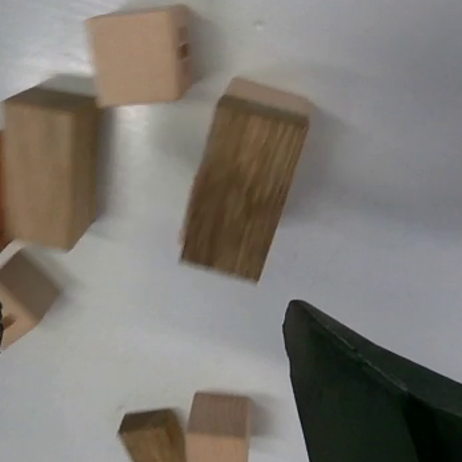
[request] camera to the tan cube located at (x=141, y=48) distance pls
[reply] roughly 173mm
